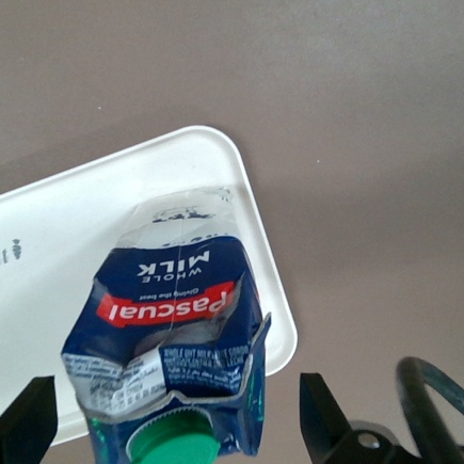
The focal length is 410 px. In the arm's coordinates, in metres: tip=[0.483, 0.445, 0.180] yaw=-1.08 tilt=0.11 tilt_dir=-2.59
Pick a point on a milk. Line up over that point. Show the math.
Milk: pixel (172, 369)
Going straight down, the gripper lands at: (178, 381)
Gap right in the image ≈ 0.000 m
Gap up in the image ≈ 0.021 m
Image right, in the arm's axes = (cos(yaw), sin(yaw)) = (cos(-1.08), sin(-1.08)) = (0.471, -0.882)
Image up, in the arm's axes = (-sin(yaw), cos(yaw)) = (0.882, 0.471)
Move = gap right · image right + gap up · image up = 0.000 · (0.471, -0.882) + 0.021 · (0.882, 0.471) = (0.019, 0.010) m
New position = tip + move = (0.483, 0.445) + (0.019, 0.010) = (0.502, 0.455) m
Length of the move = √(0.019² + 0.010²) = 0.021 m
Lined up before moving (within 0.02 m)? 0.021 ≥ 0.02, so no
